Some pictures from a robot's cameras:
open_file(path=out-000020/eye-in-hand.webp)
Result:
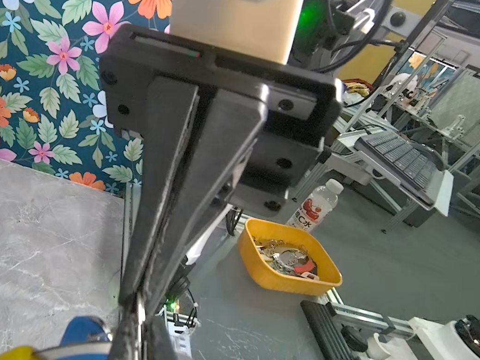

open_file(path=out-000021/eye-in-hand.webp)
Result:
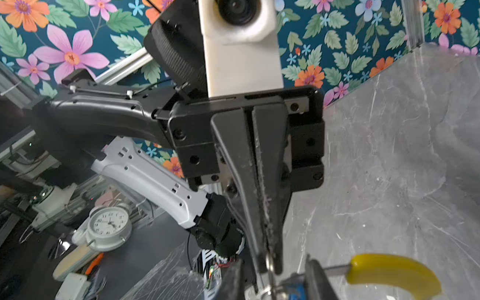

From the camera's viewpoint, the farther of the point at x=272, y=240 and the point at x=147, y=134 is the point at x=147, y=134.
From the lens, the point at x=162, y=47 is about 222 mm away.
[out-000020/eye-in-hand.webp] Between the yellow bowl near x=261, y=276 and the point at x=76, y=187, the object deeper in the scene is the yellow bowl near x=261, y=276.
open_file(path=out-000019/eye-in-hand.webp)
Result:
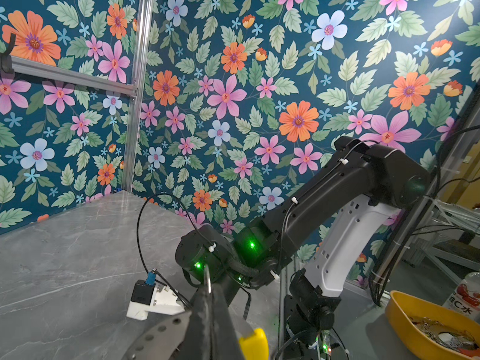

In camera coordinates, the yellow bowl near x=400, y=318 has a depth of 590 mm.
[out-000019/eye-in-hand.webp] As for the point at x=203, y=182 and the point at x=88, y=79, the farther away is the point at x=203, y=182.
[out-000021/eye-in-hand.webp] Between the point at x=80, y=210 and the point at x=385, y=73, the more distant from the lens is the point at x=80, y=210.
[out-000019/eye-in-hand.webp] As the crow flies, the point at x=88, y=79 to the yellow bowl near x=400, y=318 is 1073 mm.
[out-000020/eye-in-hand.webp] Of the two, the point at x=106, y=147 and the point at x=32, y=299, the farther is the point at x=106, y=147.
